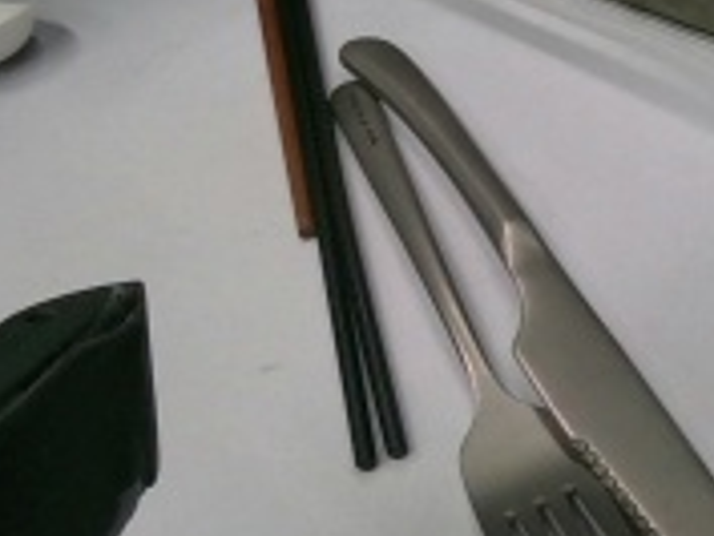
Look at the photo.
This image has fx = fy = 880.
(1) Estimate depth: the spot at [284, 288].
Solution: 22.4 centimetres
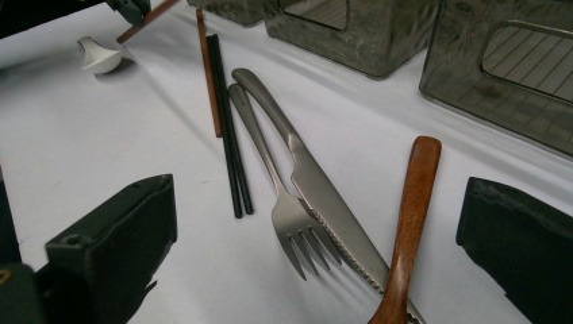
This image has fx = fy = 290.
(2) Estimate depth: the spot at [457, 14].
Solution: 16.3 centimetres
